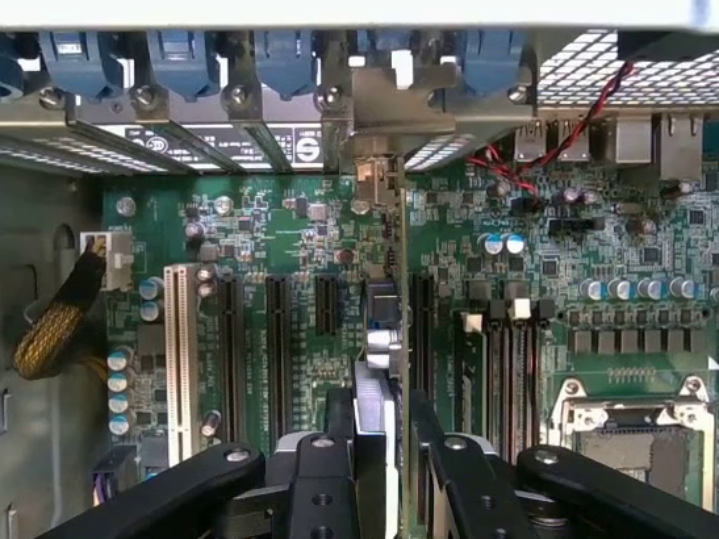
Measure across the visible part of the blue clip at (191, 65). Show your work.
Real size ~ 1.3 cm
Edge pixels: (151, 65), (218, 65)
Size in the image = 218 - 151 = 67 px
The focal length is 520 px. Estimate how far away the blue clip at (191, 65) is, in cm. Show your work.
Depth = focal length * real size / size in the image = 520 * 1.3 / 67 = 10.1 cm
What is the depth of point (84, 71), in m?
0.100
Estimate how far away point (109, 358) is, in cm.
21.5
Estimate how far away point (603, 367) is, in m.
0.229
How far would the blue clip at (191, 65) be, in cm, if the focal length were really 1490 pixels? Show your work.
Depth = focal length * real size / size in the image = 1490 * 1.3 / 67 = 28.9 cm
